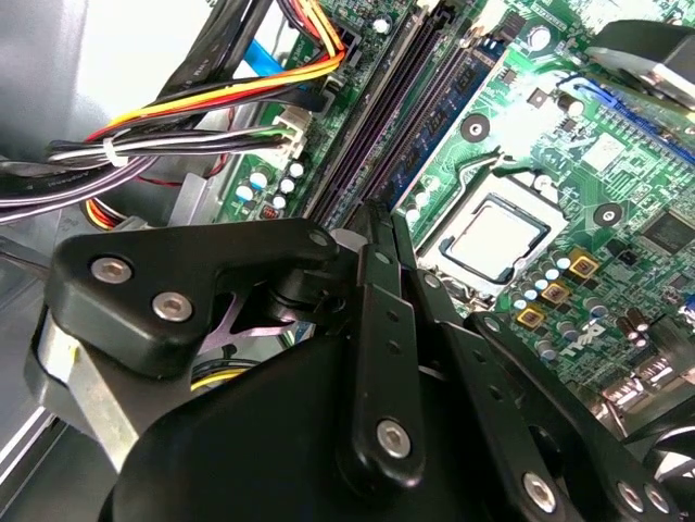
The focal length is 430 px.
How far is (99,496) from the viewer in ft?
0.696

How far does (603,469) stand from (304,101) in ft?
0.433

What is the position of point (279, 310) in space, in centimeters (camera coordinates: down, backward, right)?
(1.5, -11.8, -1.8)

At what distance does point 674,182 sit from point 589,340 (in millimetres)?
93

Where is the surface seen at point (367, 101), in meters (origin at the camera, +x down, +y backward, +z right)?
(-0.062, -0.170, 0.009)

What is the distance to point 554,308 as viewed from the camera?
22.3cm

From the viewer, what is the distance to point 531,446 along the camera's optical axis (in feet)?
0.250

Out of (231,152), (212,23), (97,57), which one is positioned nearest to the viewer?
(212,23)

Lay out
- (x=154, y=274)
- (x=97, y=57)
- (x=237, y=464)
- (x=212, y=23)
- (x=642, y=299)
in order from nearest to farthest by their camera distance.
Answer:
(x=237, y=464), (x=154, y=274), (x=212, y=23), (x=97, y=57), (x=642, y=299)

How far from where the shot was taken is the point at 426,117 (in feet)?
0.579

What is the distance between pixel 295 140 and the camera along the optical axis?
0.165 meters

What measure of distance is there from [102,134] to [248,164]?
2.57 inches

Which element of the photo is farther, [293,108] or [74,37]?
[74,37]

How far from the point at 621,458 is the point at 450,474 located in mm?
43

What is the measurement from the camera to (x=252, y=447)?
6.2 centimetres

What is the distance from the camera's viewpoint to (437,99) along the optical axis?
17.2 centimetres

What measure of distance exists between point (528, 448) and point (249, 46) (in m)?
0.129

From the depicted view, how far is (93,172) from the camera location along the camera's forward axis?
0.146 m

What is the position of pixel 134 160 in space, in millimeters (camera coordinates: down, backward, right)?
(-33, -147, -73)

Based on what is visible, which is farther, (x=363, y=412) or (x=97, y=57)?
(x=97, y=57)

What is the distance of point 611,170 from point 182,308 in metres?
0.185

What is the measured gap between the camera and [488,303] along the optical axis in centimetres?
22.1

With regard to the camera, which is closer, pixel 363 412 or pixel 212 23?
pixel 363 412
